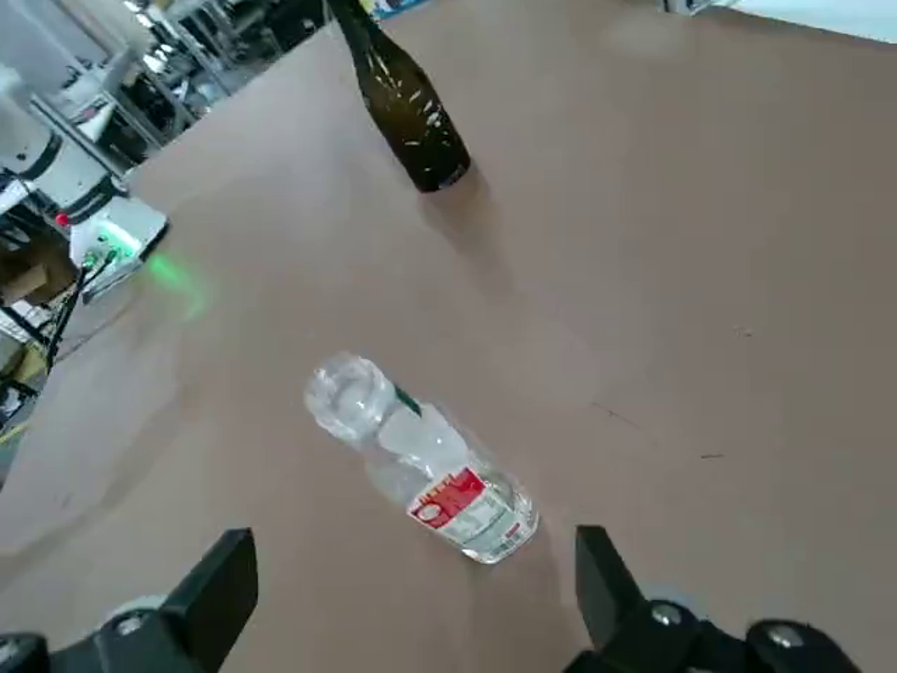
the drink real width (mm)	56
